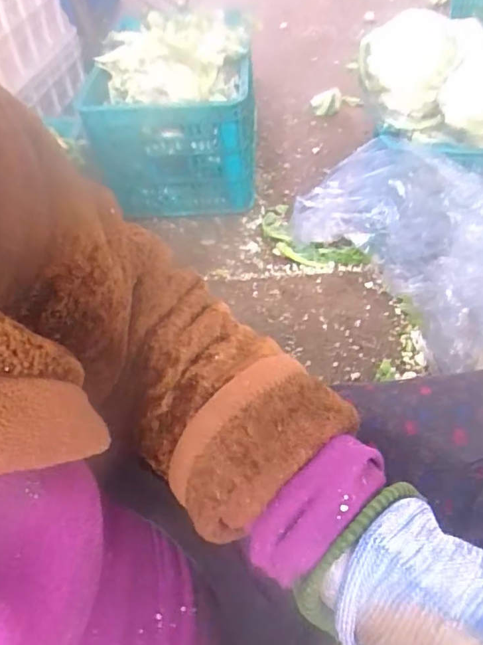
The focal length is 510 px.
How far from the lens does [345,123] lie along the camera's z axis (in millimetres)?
1396

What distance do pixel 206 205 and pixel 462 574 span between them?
1075 millimetres

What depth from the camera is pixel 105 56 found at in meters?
1.161

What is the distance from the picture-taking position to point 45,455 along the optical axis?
0.573ft

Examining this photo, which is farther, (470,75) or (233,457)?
(470,75)

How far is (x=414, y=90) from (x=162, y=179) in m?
0.560

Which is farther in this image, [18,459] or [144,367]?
[144,367]

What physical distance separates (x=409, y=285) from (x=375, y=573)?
710 millimetres

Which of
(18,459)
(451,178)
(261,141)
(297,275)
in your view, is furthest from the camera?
(261,141)

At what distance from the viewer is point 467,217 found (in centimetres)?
73.9

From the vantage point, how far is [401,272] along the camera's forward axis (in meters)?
0.897

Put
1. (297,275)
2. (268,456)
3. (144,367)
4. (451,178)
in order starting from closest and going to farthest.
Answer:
1. (268,456)
2. (144,367)
3. (451,178)
4. (297,275)

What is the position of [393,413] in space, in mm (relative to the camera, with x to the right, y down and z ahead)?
(99, 60, 333)

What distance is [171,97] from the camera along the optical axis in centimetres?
109.3

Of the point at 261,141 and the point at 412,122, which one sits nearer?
the point at 412,122

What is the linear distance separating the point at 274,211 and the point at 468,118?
465 mm

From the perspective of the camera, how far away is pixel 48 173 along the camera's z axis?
21.7cm

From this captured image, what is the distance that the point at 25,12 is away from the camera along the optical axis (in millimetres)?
1083

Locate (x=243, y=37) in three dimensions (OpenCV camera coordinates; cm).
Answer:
(0.5, -62.8, 112.3)

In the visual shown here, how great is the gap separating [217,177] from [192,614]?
39.38 inches

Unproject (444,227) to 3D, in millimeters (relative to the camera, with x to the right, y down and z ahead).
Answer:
(317, -148, 790)

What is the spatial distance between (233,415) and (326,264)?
2.772 ft

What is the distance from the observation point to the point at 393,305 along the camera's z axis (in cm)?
91.7
